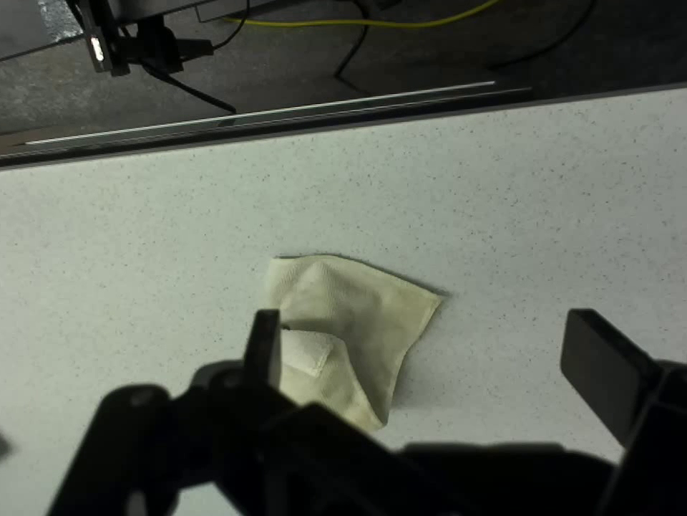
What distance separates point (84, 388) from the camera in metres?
0.543

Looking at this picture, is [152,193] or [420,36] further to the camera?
[420,36]

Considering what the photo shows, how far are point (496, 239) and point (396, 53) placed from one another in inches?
32.51

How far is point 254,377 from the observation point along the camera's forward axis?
0.117 metres

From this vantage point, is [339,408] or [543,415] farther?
[543,415]

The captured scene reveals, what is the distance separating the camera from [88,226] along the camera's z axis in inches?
17.93

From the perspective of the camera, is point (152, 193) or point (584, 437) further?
point (584, 437)

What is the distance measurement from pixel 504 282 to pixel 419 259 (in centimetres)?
7.1

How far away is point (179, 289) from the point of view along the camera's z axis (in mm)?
474

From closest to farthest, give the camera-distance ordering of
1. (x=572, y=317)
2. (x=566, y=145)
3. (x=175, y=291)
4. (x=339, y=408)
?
1. (x=572, y=317)
2. (x=566, y=145)
3. (x=339, y=408)
4. (x=175, y=291)

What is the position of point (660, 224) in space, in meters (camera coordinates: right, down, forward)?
(0.234, -0.025, 0.403)

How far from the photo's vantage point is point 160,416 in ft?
0.335

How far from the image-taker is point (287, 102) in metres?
1.191

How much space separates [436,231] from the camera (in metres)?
0.423

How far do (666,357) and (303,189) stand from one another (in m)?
0.331

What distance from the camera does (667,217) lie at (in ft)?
1.313

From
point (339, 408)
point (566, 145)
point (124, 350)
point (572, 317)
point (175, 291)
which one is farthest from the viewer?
point (124, 350)

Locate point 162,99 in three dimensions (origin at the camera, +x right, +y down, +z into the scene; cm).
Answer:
(-42.5, -37.0, 121.3)

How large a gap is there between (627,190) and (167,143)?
35.5cm

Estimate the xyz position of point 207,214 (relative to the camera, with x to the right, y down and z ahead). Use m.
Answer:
(-0.115, -0.037, 0.438)

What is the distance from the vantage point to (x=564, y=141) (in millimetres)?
383

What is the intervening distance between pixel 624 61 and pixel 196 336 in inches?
41.29

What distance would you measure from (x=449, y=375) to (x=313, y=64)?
2.858 feet
